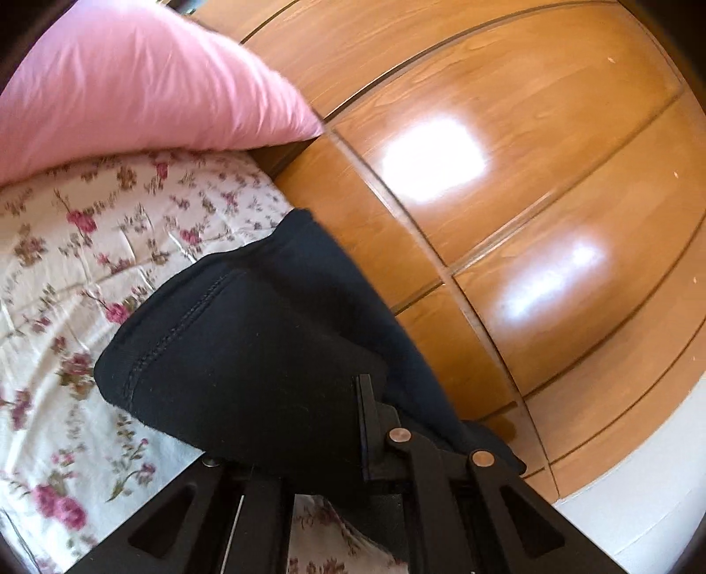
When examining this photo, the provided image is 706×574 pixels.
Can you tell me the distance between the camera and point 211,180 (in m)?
0.288

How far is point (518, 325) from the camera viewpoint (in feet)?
1.638

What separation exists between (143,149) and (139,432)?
251 mm

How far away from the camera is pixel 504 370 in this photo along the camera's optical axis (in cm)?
54.1

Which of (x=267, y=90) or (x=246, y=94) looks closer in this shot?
(x=246, y=94)

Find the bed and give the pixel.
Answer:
(66,264)

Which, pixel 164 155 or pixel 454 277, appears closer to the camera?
pixel 164 155

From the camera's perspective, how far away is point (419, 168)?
17.26 inches

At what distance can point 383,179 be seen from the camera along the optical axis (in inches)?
18.02

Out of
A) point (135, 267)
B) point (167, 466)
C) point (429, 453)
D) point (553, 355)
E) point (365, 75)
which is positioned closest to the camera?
point (429, 453)

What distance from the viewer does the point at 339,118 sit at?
42.8 cm

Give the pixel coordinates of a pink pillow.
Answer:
(146,88)

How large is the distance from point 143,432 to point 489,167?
0.579 metres

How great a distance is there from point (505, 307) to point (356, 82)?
1.783 feet

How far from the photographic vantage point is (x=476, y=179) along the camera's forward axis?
0.423 meters

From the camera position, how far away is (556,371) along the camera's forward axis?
0.513 m

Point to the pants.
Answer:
(247, 335)

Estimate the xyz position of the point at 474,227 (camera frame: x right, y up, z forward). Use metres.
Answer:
(0.238, 0.147, 0.456)

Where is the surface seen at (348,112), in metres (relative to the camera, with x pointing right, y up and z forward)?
(0.001, 0.367, 0.421)

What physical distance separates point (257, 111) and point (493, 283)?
507mm
